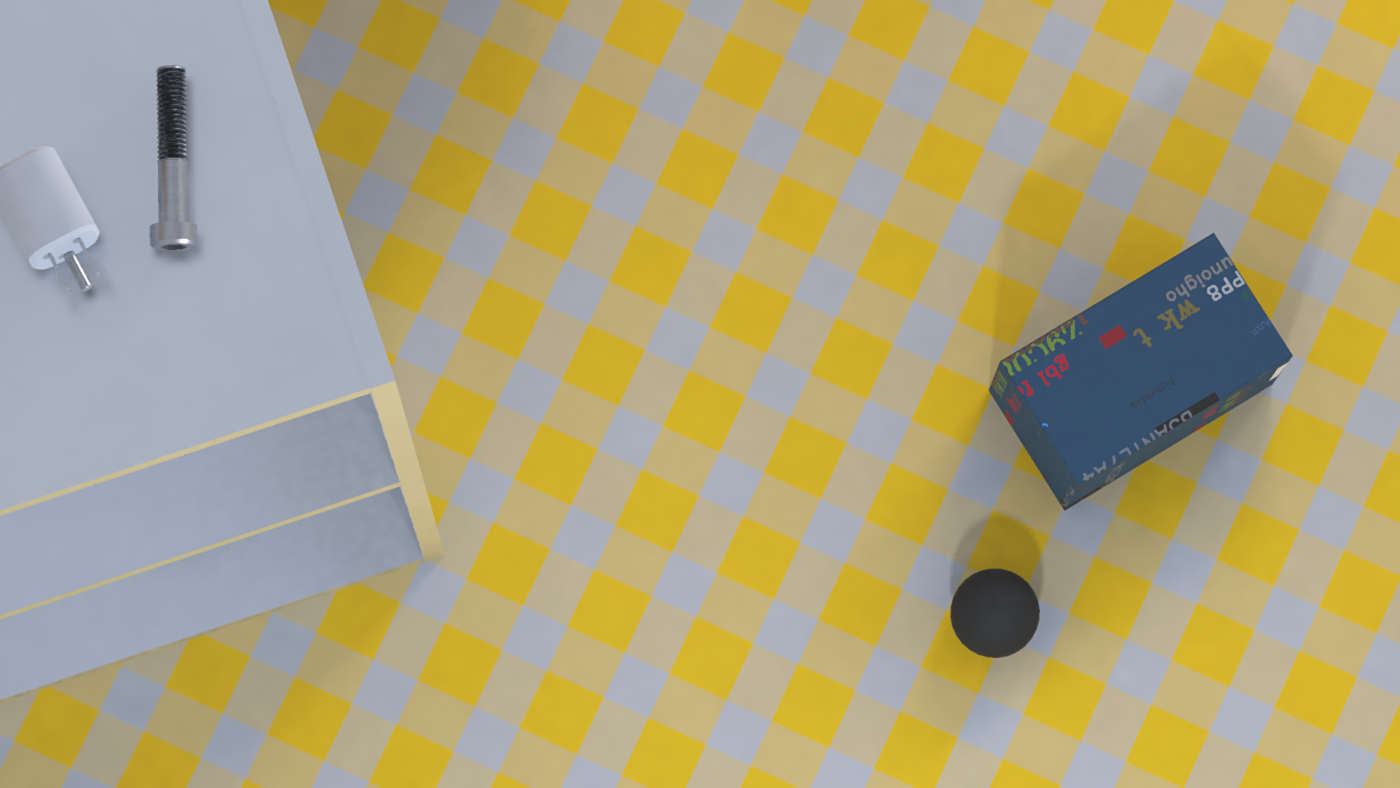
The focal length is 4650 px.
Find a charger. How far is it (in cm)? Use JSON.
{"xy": [47, 213], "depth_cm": 178.7}
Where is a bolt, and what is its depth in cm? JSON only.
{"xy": [172, 165], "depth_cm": 180.6}
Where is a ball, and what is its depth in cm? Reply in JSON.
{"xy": [995, 613], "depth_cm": 220.6}
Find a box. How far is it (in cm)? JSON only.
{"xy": [1139, 371], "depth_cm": 219.4}
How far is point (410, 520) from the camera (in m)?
2.244
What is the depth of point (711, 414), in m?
2.265
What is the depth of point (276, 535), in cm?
224.2
